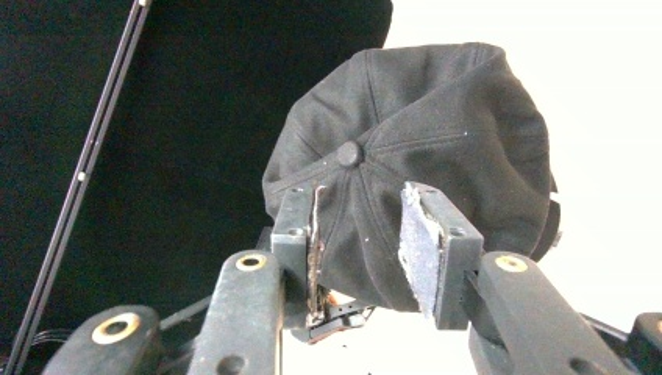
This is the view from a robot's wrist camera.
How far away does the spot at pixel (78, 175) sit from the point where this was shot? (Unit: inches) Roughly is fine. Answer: 38 inches.
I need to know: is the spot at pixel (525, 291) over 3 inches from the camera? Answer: No.
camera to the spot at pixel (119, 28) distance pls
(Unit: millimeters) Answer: 938 millimeters.
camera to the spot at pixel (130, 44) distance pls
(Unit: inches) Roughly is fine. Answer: 37 inches.
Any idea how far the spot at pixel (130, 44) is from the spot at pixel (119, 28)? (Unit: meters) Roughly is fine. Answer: 0.05 meters.
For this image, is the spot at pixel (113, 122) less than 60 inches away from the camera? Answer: Yes.
